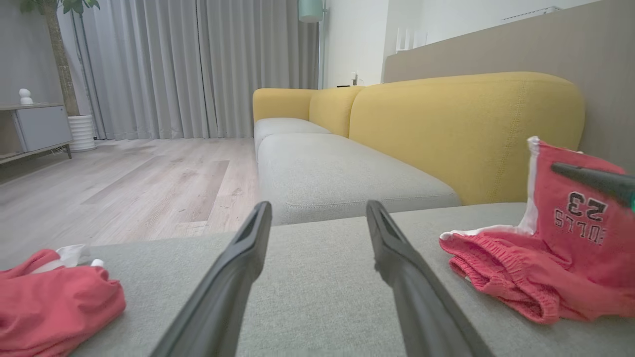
Question: Which one is farther, camera-wise: the spot at pixel 345,84 or the pale wood floor seen at 124,179?
Answer: The spot at pixel 345,84

Question: What depth would a depth sensor at the camera report for the yellow sofa backrest seen at 467,129?
Answer: 2.4 feet

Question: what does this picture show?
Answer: a gripper's view over a grey sofa with a yellow backrest, with red clothing on it and a living room behind.

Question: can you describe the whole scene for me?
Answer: it's a living room seen from low down over a grey cushioned surface, with two dark gripper fingers in front and red fabric items lying on the left and right. a grey sofa with a yellow backrest stretches away behind them. further back there's a pale wood floor, grey curtains, a potted plant and part of a low cabinet.

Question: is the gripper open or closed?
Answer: it's open.

